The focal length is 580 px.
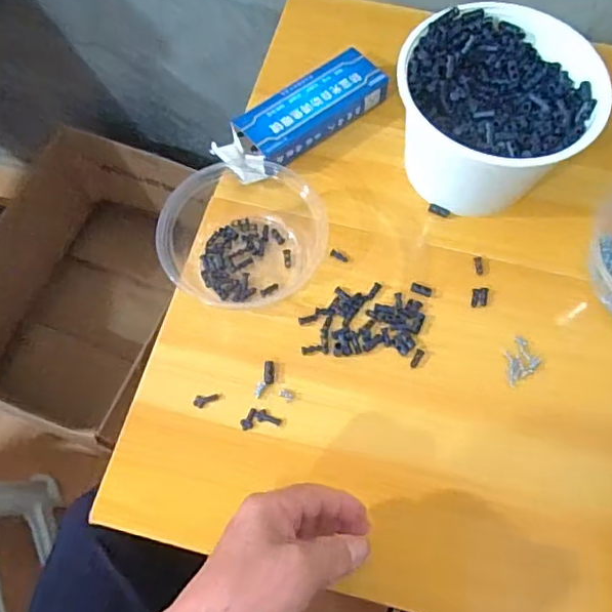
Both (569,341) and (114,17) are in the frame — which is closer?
(569,341)

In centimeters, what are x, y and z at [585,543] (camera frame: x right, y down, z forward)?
(22.9, 19.5, 47.7)

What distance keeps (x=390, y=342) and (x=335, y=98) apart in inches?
9.53

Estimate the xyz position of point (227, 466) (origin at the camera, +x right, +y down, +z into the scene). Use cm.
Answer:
(-6.2, 12.6, 45.6)

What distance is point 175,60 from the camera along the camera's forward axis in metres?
0.829

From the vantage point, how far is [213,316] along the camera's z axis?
496mm

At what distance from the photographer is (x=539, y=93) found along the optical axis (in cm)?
48.9

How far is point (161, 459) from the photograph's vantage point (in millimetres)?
457

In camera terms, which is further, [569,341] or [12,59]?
[12,59]

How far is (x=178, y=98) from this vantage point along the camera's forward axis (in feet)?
2.958

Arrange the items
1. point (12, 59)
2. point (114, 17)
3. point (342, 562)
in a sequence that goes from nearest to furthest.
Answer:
point (342, 562) < point (114, 17) < point (12, 59)

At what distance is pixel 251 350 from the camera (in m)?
0.487

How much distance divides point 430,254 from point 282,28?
31.7cm

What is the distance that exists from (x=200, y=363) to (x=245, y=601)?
0.713 feet

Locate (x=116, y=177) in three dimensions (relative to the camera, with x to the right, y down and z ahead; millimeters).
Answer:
(-340, -230, 1032)

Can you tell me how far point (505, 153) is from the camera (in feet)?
1.486

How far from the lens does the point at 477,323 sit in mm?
494

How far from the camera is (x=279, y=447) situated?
1.509 feet

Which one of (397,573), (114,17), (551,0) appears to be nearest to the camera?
(397,573)

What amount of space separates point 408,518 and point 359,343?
142 millimetres

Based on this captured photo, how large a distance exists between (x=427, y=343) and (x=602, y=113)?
0.742 feet

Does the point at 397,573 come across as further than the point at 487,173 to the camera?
No

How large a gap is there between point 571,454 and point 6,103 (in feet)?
3.644
